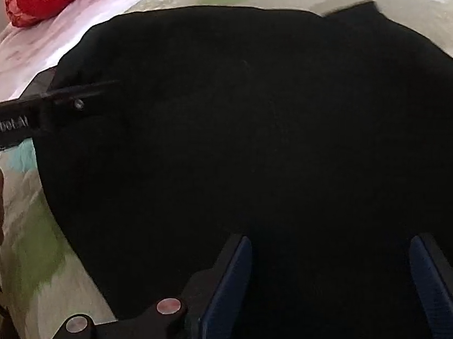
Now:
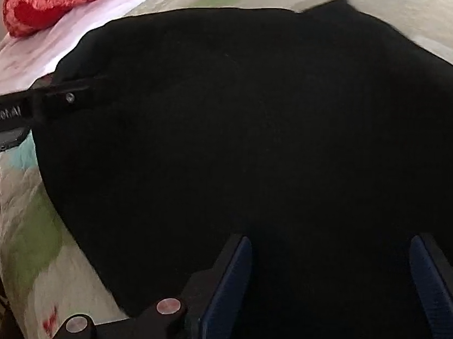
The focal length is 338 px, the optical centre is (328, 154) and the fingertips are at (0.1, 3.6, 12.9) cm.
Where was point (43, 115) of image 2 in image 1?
[51, 123]
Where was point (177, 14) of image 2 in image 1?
[186, 11]
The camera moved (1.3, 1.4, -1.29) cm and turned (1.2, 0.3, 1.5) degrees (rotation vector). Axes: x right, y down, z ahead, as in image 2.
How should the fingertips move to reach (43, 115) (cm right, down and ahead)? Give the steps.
Same point in image 1: (51, 123)
Lens distortion: too large to triangulate
Estimated depth: about 12.1 cm
Right of the camera: about -14.1 cm
Down from the camera: about -1.9 cm
Offset = (right, down, depth) - fingertips = (-14.1, -1.9, 12.1) - (0.1, 3.6, 12.9) = (-14.2, -5.5, -0.8) cm
Between the fingers? no
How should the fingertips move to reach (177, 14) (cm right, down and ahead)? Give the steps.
Same point in image 1: (186, 11)
Lens distortion: too large to triangulate
Estimated depth: about 24.7 cm
Right of the camera: about -12.8 cm
Down from the camera: about -11.8 cm
Offset = (right, down, depth) - fingertips = (-12.8, -11.8, 24.7) - (0.1, 3.6, 12.9) = (-12.9, -15.4, 11.8) cm
Between the fingers? no
